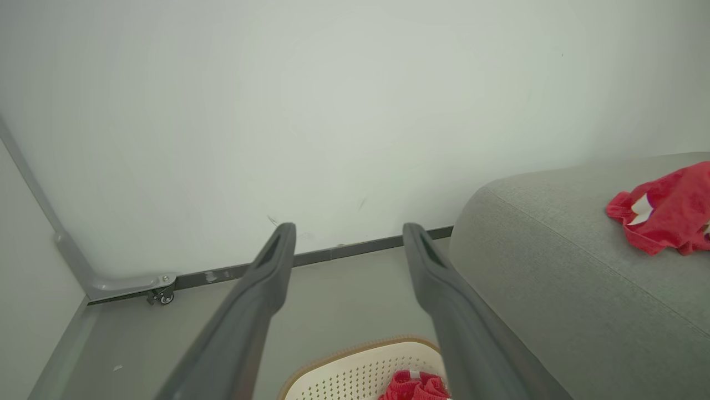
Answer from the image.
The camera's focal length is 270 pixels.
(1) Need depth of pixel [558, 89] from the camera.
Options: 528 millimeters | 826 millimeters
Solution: 826 millimeters
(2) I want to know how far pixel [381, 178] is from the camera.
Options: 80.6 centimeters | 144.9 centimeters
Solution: 80.6 centimeters
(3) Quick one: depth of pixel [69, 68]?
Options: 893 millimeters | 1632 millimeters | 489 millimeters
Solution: 489 millimeters
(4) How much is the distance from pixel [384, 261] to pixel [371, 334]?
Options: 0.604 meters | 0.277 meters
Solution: 0.277 meters
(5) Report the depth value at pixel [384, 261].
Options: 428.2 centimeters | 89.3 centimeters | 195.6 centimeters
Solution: 89.3 centimeters
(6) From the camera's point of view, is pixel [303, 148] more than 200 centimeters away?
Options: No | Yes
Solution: No
